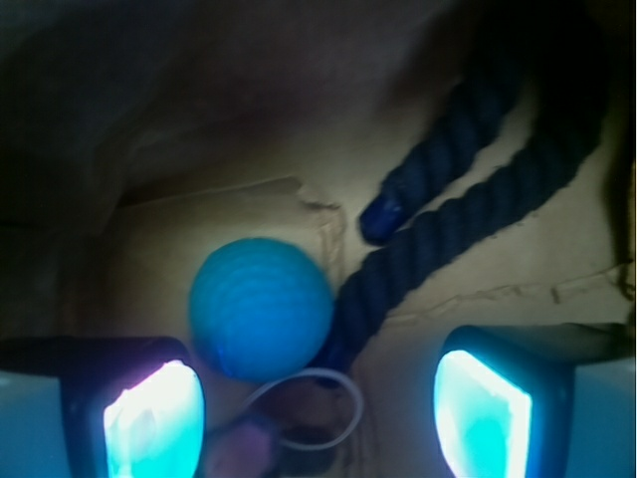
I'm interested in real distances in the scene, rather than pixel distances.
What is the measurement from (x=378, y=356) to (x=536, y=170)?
0.257 feet

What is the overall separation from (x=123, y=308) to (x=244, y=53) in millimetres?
96

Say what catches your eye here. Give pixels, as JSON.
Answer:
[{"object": "dark rope", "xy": [468, 213]}]

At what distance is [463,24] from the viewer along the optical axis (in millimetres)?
94

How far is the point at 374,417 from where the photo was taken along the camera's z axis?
4.46 inches

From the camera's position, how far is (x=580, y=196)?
10.8 centimetres

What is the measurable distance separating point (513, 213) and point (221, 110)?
98mm

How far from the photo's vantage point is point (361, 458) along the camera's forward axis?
0.370ft

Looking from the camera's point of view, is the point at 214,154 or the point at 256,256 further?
the point at 214,154

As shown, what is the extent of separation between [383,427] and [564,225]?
0.312 feet

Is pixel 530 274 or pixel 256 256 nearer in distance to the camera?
pixel 256 256

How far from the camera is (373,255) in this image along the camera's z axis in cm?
9.9

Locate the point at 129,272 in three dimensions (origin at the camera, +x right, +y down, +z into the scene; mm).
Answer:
(-63, 10, 118)

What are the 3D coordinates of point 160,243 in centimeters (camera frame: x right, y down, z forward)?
(-5.1, 0.0, 11.7)

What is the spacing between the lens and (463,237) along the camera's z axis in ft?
0.322

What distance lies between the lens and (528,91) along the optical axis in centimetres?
10.5

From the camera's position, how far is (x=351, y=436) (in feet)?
0.369
